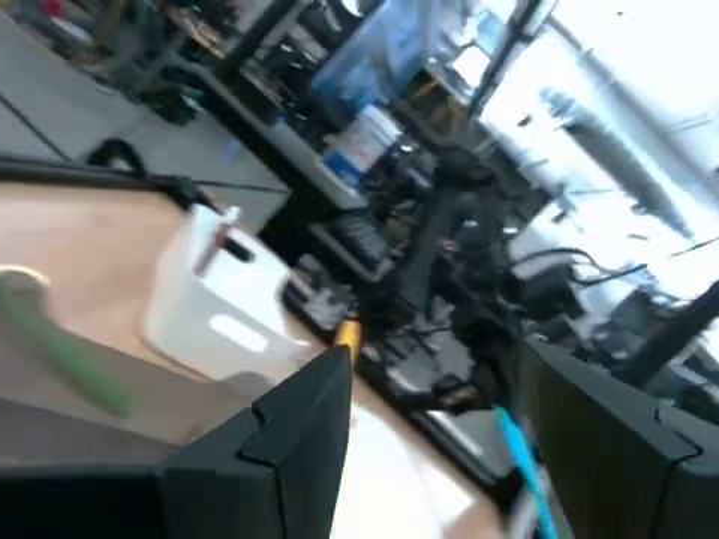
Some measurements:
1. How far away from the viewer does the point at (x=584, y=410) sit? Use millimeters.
The point at (x=584, y=410) sits about 75 mm away.
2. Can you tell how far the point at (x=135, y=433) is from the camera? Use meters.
About 0.352 m from the camera.
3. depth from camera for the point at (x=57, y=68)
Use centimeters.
It's roughly 365.2 cm from the lens.
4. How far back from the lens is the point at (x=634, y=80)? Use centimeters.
Roughly 365.5 cm from the viewpoint.
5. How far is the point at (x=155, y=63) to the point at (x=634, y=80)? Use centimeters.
Around 413.7 cm.
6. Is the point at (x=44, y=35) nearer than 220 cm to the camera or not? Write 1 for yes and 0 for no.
0
